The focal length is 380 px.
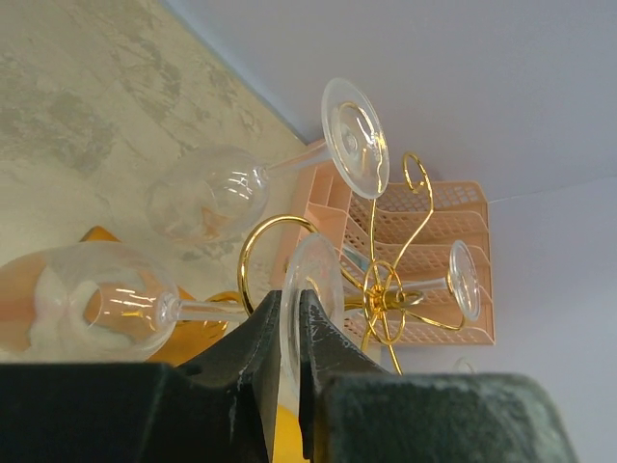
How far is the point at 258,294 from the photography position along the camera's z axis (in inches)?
23.63

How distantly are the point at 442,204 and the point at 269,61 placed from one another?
0.484 metres

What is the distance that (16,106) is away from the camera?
373 mm

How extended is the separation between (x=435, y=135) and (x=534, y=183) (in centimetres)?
29.0

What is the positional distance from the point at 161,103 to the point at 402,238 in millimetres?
574

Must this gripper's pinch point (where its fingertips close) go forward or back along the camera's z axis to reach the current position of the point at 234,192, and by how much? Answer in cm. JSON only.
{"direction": "forward", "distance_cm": 10.5}

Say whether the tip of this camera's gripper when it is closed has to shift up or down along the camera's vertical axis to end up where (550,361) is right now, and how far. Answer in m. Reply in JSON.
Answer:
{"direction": "down", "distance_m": 0.225}

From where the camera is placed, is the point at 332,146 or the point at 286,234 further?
the point at 286,234

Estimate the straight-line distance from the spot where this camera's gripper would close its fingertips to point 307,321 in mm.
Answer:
41

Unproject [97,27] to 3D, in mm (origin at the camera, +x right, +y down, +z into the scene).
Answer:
(-266, -256, 457)

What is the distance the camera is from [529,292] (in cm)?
80.3

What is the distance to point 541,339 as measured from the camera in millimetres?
757

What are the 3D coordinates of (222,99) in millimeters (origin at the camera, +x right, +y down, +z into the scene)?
(-149, -220, 609)

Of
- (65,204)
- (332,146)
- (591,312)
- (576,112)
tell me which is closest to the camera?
(332,146)

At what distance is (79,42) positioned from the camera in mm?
435

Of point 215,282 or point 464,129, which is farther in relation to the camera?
point 464,129

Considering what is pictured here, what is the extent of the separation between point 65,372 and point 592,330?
2.950ft

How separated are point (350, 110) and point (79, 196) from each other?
341 millimetres

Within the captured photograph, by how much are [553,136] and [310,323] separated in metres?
0.805

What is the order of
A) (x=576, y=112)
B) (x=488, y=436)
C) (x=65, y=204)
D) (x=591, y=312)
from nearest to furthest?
(x=488, y=436) < (x=65, y=204) < (x=576, y=112) < (x=591, y=312)

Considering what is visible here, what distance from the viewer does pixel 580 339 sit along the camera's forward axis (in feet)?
2.362

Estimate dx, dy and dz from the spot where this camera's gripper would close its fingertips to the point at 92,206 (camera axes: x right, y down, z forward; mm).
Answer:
(-239, -56, 267)

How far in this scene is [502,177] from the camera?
85.4 cm

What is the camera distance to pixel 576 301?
74.7 centimetres

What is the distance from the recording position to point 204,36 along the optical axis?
60.0 cm

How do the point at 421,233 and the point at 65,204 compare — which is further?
the point at 421,233

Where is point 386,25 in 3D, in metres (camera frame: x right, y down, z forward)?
(0.111, -0.318, 0.566)
